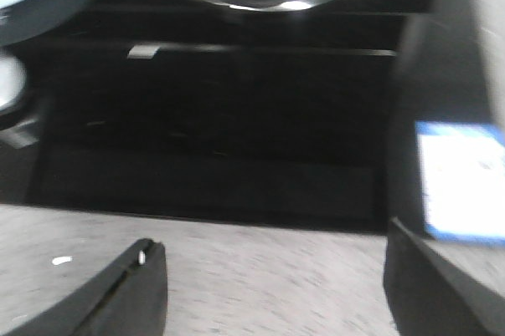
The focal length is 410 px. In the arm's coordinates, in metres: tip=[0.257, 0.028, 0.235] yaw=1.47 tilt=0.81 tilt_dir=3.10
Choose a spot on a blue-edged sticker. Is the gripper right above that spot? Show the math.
Blue-edged sticker: pixel (466, 180)
Spot straight below the gripper: (291, 306)
Gap right in the picture: about 0.103 m
Gap up in the picture: about 0.066 m
Picture right, in the arm's axes = (cos(yaw), sin(yaw)) = (cos(1.47), sin(1.47)) = (0.101, 0.995)
Picture up, in the arm's axes = (-sin(yaw), cos(yaw)) = (-0.995, 0.101)
Move = gap right * picture right + gap up * picture up = 0.103 * (0.101, 0.995) + 0.066 * (-0.995, 0.101) = (-0.055, 0.109) m
Target = tip + move = (0.257, 0.028) + (-0.055, 0.109) = (0.202, 0.137) m
Distance to move = sqrt((-0.055)^2 + 0.109^2) = 0.122 m
Lined up (within 0.02 m)? 0.122 >= 0.02, so no
